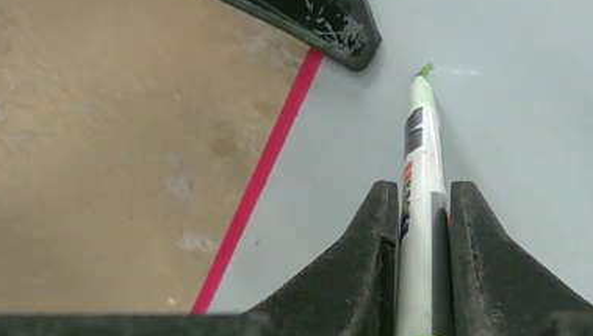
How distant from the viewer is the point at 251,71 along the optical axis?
455 mm

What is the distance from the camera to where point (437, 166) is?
16.3cm

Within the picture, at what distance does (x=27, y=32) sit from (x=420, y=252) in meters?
0.394

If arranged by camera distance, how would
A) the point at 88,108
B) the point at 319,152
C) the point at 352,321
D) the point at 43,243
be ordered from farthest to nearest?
1. the point at 88,108
2. the point at 43,243
3. the point at 319,152
4. the point at 352,321

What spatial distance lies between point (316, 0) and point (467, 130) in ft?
0.208

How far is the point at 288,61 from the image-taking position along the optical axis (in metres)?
0.461

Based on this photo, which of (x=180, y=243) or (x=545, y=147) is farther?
(x=180, y=243)

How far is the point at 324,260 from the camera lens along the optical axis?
101mm

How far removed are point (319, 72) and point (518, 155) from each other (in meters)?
0.073

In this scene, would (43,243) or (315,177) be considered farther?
(43,243)

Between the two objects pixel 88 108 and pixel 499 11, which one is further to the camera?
pixel 88 108

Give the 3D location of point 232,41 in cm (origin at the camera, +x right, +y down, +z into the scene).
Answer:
(-4.1, -8.5, 46.5)

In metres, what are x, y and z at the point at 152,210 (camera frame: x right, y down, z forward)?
(-0.078, 0.023, 0.407)

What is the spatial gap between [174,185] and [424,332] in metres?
0.324

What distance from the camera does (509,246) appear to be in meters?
0.101

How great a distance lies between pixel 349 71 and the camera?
229 mm

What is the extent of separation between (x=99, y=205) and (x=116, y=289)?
5.1cm

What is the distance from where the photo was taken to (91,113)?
0.433 metres

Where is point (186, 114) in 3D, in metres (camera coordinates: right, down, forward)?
(-0.065, -0.033, 0.437)

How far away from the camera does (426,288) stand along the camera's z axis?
113 millimetres

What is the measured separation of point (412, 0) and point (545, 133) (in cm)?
6.0

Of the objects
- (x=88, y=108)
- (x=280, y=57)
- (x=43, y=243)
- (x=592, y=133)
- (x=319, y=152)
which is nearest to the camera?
(x=592, y=133)

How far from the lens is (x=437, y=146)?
0.567 ft
